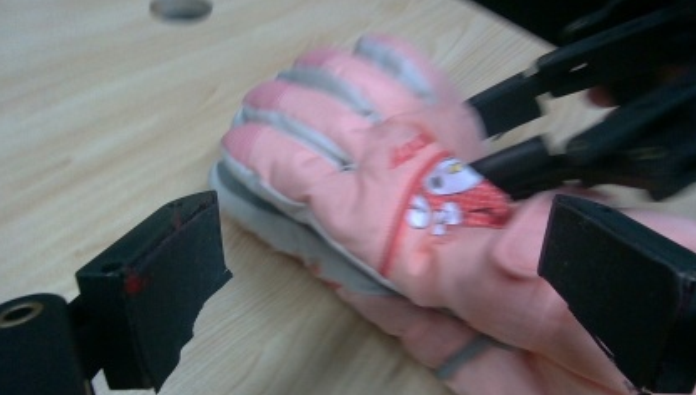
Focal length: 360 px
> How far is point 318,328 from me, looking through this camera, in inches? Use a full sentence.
The photo places point 318,328 at a depth of 6.6 inches.
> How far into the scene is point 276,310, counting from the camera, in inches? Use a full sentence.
Relative to the camera, point 276,310 sits at a depth of 6.7 inches.
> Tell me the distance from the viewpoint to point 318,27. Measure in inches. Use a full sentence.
The distance from the camera to point 318,27 is 12.4 inches.
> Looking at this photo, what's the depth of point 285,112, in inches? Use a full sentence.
Along the camera's viewing axis, point 285,112 is 5.8 inches out.
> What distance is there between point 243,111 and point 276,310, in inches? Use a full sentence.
The Euclidean distance from point 243,111 to point 276,310 measures 3.7 inches.
